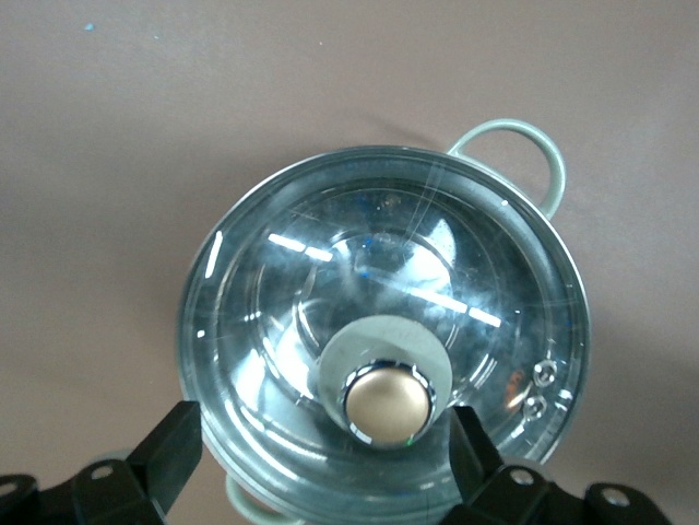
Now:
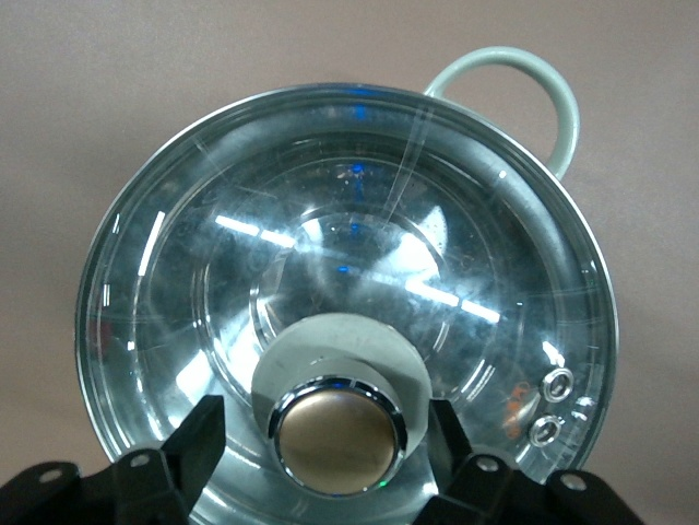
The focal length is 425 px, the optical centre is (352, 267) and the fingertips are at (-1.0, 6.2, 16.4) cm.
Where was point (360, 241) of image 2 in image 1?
[387, 256]
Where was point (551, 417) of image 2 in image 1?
[539, 397]
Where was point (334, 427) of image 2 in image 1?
[385, 396]
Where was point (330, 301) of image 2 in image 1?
[361, 304]
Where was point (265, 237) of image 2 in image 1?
[308, 253]
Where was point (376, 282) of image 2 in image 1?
[400, 291]
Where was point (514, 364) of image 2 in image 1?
[512, 357]
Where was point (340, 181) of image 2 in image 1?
[372, 206]
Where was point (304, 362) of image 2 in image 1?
[359, 350]
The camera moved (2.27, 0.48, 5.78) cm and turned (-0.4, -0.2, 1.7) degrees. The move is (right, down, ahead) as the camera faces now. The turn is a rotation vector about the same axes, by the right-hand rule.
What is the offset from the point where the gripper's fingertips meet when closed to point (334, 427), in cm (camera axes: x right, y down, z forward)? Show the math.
In image 1: (385, 396)
Lens distortion: small
Without the rotation = (385, 396) rotated by (0.4, 0.2, -1.7) degrees = (390, 392)
Shift in x = 390 - 334 = 56 px
Pixels from centre = 390 - 352 = 38 px
Depth = (focal length * move right - pixels from centre * move ahead) / shift = (425 * 2.27 - 38 * 5.78) / 56 = (964.75 - 219.64) / 56 = 745.11 / 56 = 13.3 cm
Right of the camera = (x - centre x) * depth / focal length = (334 - 352) * 13.3 / 425 = -0.6 cm
Down from the camera = (y - centre y) * depth / focal length = (427 - 267) * 13.3 / 425 = 5.0 cm
From the fingertips = (right, down, depth) - fingertips = (-0.6, 5.0, 13.3) - (-1.0, 6.2, 16.4) = (0.4, -1.2, -3.1) cm
Is that point where the fingertips would close? maybe
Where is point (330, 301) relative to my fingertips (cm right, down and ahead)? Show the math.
In image 1: (361, 304)
Lens distortion: small
Without the rotation = (361, 304) rotated by (0.4, 0.2, -1.7) degrees = (364, 301)
Shift in x = 364 - 330 = 34 px
Pixels from centre = 364 - 352 = 12 px
Depth = (focal length * move right - pixels from centre * move ahead) / shift = (425 * 2.27 - 12 * 5.78) / 34 = (964.75 - 69.36) / 34 = 895.39 / 34 = 26.3 cm
Right of the camera = (x - centre x) * depth / focal length = (330 - 352) * 26.3 / 425 = -1.4 cm
Down from the camera = (y - centre y) * depth / focal length = (301 - 267) * 26.3 / 425 = 2.1 cm
From the fingertips = (right, down, depth) - fingertips = (-1.4, 2.1, 26.3) - (-1.0, 6.2, 16.4) = (-0.4, -4.1, 9.9) cm
Is that point where the fingertips would close? no
